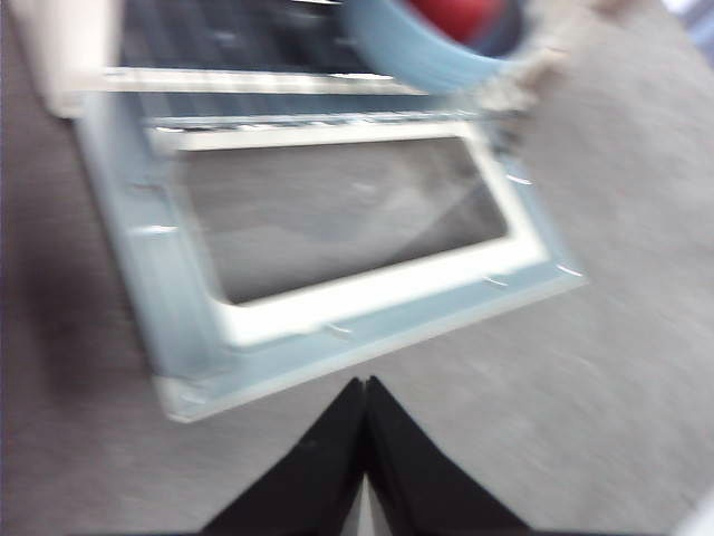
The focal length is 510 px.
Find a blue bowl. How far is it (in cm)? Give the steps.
Pixel: (397, 41)
Edges: (399, 78), (430, 23)
Span in the image = sqrt((430 - 399)**2 + (78 - 23)**2) = 63 px
Real span ~ 4.0 cm
Distance from the camera = focal length * real span / span in the image = 510 * 4.0 / 63 = 32.4 cm
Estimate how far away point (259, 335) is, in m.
0.28
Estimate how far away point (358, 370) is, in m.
0.30
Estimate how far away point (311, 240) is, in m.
0.33
